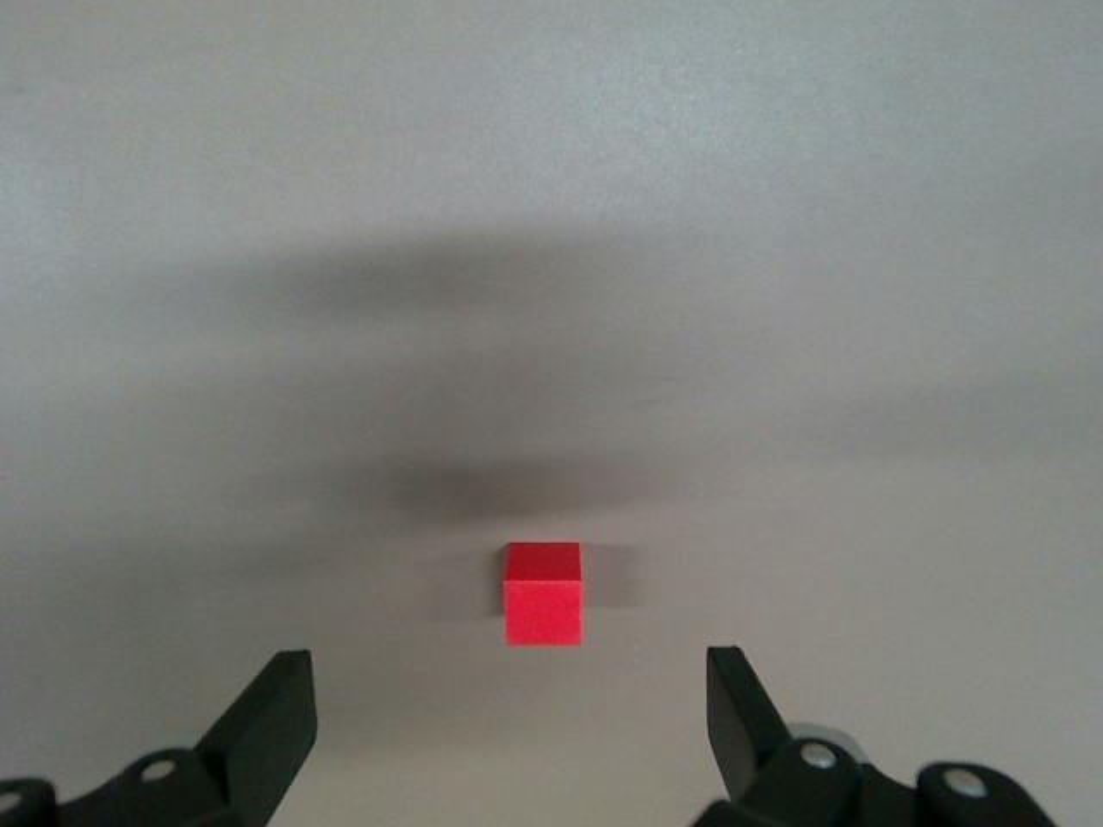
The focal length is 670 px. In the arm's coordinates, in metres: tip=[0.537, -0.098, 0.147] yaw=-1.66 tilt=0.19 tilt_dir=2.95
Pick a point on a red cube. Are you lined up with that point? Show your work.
Red cube: at (542, 595)
Going straight down, the gripper lands at: (534, 443)
Error right in the image ≈ 0.003 m
Error up in the image ≈ -0.060 m
Image right, in the arm's axes = (cos(yaw), sin(yaw)) = (cos(-1.66), sin(-1.66)) = (-0.089, -0.996)
Image up, in the arm's axes = (-sin(yaw), cos(yaw)) = (0.996, -0.089)
Move = error right * image right + error up * image up = 0.003 * (-0.089, -0.996) + (-0.060) * (0.996, -0.089) = (-0.060, 0.002) m
Goal = tip + move = (0.537, -0.098) + (-0.060, 0.002) = (0.477, -0.096) m
Length of the move = sqrt((-0.060)^2 + 0.002^2) = 0.060 m
Lined up (within 0.02 m)? 0.060 >= 0.02, so no
